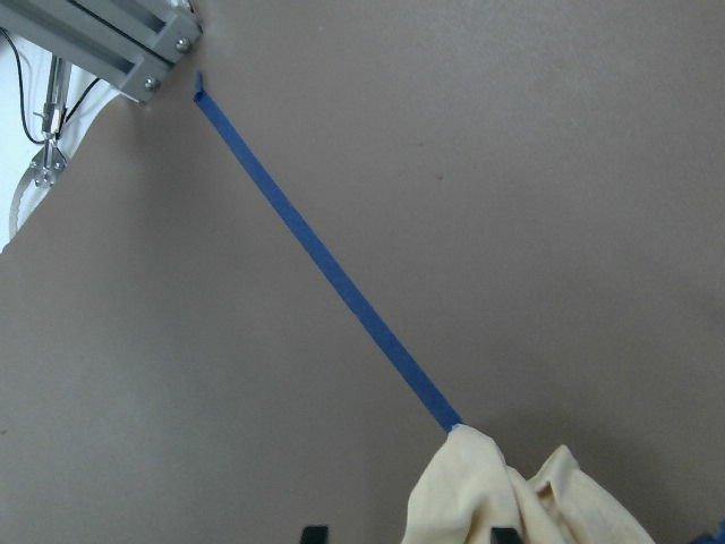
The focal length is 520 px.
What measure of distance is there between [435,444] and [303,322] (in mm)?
94

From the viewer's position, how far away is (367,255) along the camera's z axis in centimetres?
27.4

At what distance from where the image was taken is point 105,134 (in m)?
0.372

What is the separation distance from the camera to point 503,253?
24.4 cm

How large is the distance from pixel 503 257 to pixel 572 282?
32 millimetres

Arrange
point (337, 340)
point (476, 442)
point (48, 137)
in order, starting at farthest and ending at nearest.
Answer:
point (48, 137)
point (337, 340)
point (476, 442)

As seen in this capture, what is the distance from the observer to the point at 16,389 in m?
0.381

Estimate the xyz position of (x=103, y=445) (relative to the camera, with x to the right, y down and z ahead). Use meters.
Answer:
(-0.168, 0.113, 0.337)

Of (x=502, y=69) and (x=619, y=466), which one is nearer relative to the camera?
(x=619, y=466)

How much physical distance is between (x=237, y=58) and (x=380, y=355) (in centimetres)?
20.8

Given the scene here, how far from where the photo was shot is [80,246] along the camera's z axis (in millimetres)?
371

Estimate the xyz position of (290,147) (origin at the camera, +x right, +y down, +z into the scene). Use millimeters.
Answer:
(-43, -71, 304)

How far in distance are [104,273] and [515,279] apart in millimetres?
273

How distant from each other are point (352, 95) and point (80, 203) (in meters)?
0.220

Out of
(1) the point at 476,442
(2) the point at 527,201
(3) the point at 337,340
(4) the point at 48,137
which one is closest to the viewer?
(1) the point at 476,442

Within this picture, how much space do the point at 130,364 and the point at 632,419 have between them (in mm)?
287

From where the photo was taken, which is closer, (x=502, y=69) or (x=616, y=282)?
(x=616, y=282)

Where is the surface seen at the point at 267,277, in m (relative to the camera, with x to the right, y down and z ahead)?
(-0.055, 0.004, 0.299)

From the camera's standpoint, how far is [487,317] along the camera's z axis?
243 mm

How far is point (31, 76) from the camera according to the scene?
0.605 metres

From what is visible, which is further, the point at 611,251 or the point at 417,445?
the point at 417,445

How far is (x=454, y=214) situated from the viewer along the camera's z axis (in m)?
0.257

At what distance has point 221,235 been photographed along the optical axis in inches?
12.50
